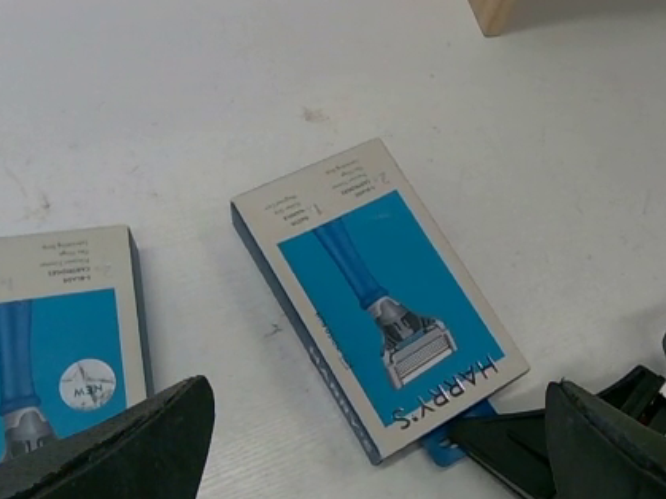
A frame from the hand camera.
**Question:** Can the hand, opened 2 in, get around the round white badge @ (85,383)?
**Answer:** yes

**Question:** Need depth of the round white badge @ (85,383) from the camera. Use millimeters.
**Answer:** 335 mm

